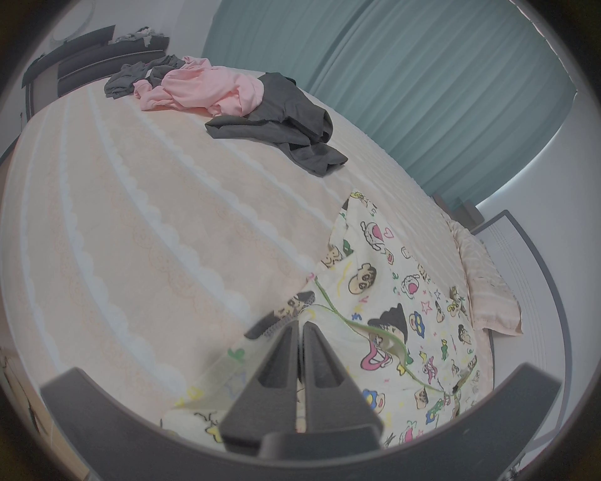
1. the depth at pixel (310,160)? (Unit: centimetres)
~26.6 cm.
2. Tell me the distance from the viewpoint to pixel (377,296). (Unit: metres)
~0.164 m.
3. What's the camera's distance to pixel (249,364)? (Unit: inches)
~4.0 in.
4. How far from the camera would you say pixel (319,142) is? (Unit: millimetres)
~329 mm.
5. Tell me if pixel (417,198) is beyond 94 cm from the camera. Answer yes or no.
No.
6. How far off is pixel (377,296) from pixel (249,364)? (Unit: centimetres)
~14.3 cm.
